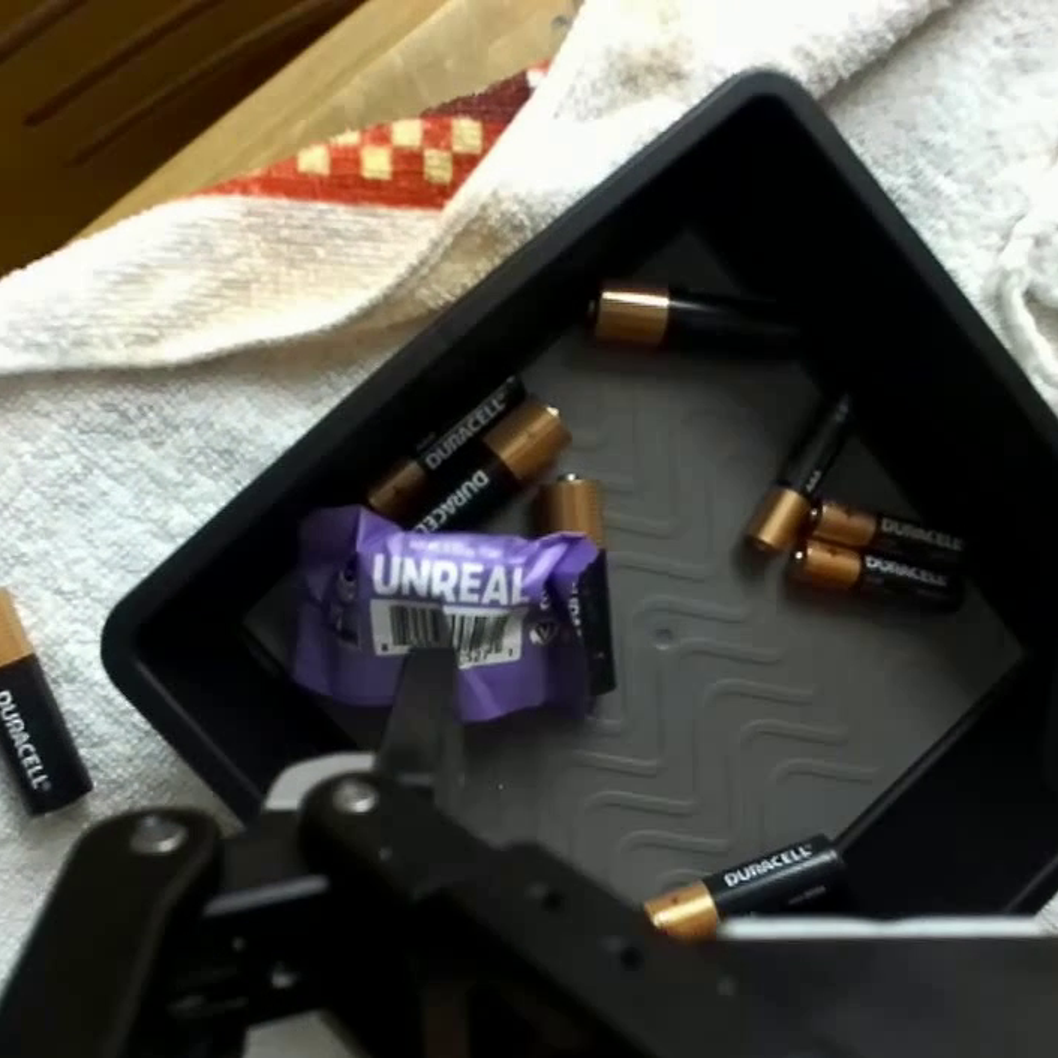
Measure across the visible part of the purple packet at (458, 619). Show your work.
Actual size ≈ 5.8 cm
Opposite edges: (300, 600), (575, 634)
Apparent size = √((575 − 300)² + (634 − 600)²) = 277 px
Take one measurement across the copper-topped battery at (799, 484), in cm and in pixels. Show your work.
Actual size ≈ 4.2 cm
Opposite edges: (762, 550), (849, 398)
Apparent size = √((849 − 762)² + (550 − 398)²) = 175 px
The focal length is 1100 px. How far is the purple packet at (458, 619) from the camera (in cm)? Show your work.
Depth = focal length × actual size ÷ apparent size = 1100 × 5.8 ÷ 277 = 23.0 cm
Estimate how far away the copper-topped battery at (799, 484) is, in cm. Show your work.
Depth = focal length × actual size ÷ apparent size = 1100 × 4.2 ÷ 175 = 26.4 cm
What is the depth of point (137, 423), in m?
0.239
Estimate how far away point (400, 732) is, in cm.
13.1
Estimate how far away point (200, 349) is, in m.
0.234
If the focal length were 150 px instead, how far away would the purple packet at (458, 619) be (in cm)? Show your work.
Depth = focal length × actual size ÷ apparent size = 150 × 5.8 ÷ 277 = 3.1 cm
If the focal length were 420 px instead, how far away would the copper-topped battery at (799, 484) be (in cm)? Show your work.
Depth = focal length × actual size ÷ apparent size = 420 × 4.2 ÷ 175 = 10.1 cm
